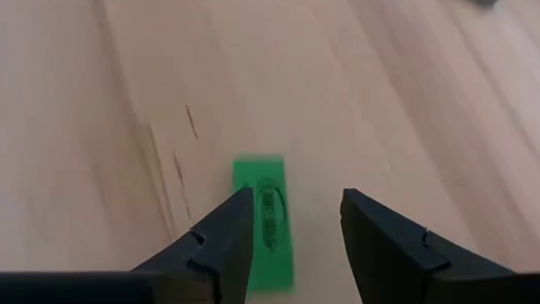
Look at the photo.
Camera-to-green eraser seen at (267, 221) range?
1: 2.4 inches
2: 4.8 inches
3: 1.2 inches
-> 2: 4.8 inches
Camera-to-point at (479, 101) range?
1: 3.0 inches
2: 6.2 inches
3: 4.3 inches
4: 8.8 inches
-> 2: 6.2 inches
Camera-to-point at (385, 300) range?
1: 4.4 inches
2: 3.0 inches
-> 2: 3.0 inches
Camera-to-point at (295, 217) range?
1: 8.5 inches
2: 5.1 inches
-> 2: 5.1 inches
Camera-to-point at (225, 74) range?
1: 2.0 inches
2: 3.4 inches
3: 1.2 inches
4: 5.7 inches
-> 4: 5.7 inches
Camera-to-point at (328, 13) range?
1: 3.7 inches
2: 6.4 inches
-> 2: 6.4 inches
